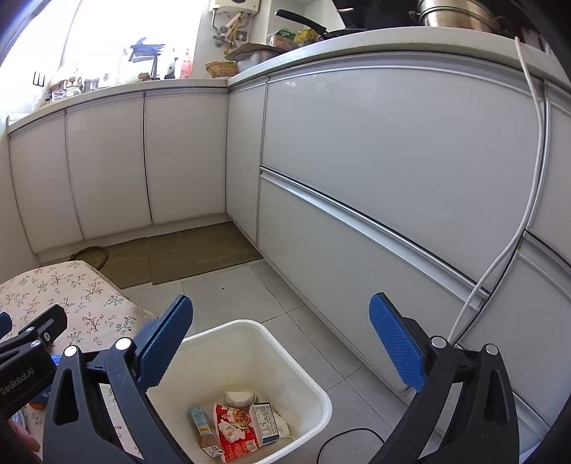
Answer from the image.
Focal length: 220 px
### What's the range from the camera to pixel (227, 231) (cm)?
115

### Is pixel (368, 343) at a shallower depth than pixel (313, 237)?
yep

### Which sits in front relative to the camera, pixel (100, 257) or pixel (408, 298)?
pixel (408, 298)

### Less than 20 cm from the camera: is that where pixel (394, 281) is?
nope

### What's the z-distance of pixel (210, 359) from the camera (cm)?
32

